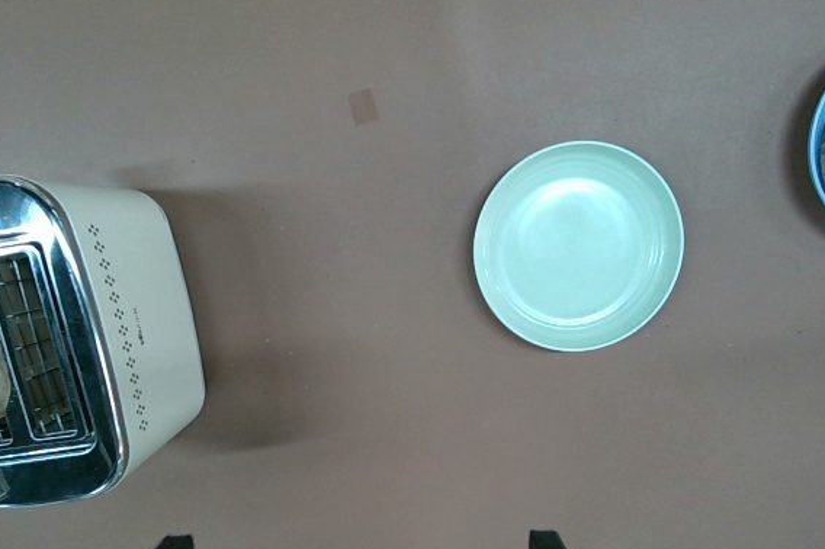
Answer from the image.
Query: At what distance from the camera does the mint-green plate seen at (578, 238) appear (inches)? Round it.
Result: Approx. 22 in.
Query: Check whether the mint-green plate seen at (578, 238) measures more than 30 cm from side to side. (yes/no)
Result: No.
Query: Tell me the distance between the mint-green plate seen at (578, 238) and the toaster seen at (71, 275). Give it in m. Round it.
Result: Approx. 0.44 m.
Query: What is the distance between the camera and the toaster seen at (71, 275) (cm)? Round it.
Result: Approx. 40 cm.
